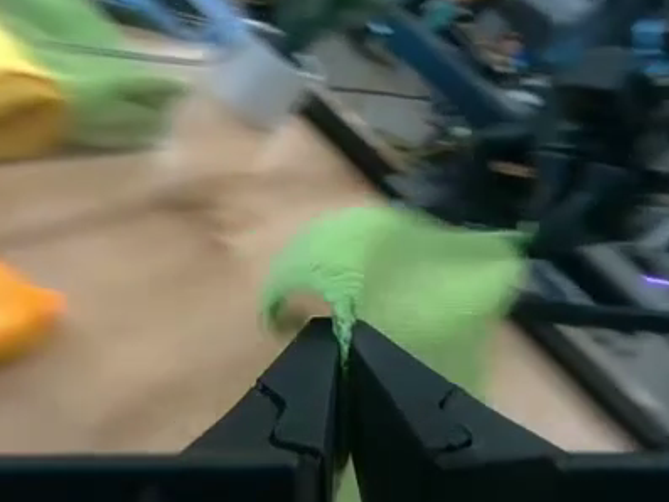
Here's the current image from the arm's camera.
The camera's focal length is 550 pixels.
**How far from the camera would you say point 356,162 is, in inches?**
26.7in

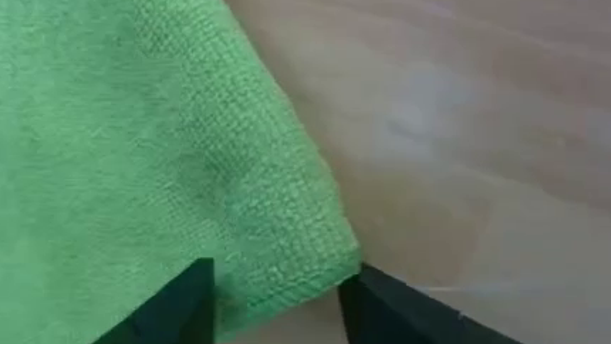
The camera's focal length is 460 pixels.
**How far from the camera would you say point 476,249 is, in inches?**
4.2in

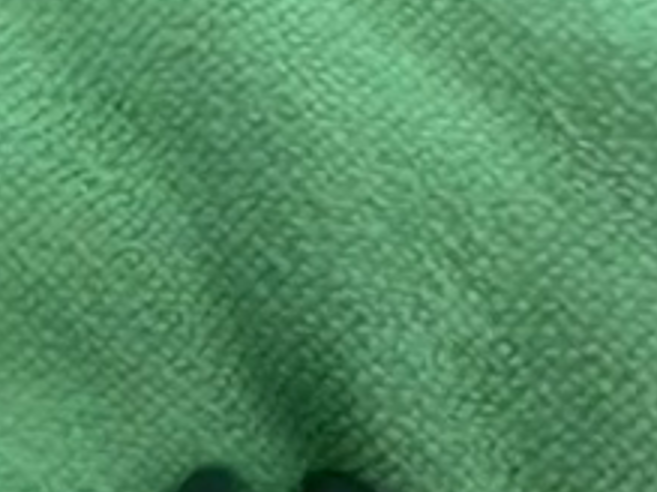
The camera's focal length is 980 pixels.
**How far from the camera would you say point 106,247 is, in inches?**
4.0in

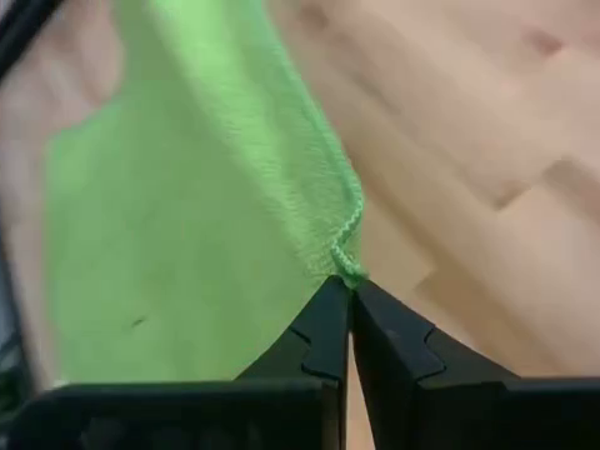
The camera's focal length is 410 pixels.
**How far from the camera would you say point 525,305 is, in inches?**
7.6in

